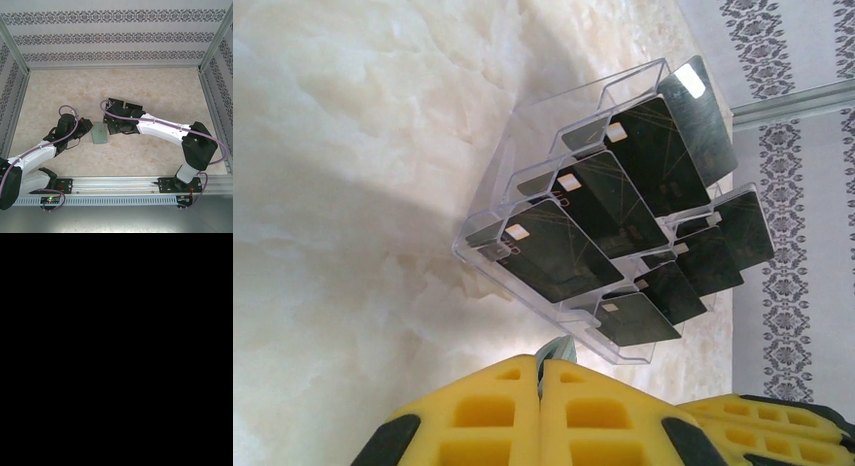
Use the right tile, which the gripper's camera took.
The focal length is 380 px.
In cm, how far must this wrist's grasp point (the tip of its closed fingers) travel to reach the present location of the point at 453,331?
11.3

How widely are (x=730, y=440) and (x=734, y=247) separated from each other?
15.9 centimetres

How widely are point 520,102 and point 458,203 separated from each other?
89 mm

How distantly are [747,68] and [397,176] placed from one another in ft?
2.360

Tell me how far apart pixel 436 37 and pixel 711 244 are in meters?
0.212

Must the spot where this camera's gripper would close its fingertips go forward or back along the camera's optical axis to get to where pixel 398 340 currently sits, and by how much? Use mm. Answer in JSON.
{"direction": "forward", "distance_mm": 78}

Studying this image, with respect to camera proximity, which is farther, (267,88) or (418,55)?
(418,55)

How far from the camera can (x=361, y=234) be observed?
6.38 inches

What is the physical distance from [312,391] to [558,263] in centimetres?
13.1

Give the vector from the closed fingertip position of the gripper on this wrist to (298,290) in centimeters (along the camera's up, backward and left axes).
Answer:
(1.4, -4.8, 9.0)

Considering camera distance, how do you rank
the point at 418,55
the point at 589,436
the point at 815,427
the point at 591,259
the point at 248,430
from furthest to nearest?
1. the point at 591,259
2. the point at 418,55
3. the point at 815,427
4. the point at 248,430
5. the point at 589,436

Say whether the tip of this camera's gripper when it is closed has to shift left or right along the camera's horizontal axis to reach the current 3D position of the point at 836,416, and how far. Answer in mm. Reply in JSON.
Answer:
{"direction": "right", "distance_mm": 124}

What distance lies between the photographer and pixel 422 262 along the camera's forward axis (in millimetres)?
185

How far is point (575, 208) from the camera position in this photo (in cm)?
21.2

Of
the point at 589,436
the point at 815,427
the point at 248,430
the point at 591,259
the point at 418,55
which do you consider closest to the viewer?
the point at 589,436

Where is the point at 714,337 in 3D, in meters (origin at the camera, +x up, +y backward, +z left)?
(-0.150, -0.565, -0.263)

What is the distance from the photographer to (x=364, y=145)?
0.542 feet

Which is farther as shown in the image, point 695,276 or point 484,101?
point 695,276

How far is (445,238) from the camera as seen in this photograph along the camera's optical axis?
0.643ft

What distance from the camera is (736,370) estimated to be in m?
0.676

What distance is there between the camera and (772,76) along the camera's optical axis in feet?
2.262

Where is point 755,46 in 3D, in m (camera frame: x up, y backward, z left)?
(0.314, -0.624, -0.360)

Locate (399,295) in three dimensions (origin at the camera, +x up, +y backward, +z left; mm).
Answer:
(-27, -174, 63)

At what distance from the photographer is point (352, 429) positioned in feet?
0.506

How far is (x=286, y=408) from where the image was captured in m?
0.137

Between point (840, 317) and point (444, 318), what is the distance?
27.25 inches

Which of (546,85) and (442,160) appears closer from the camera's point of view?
(442,160)
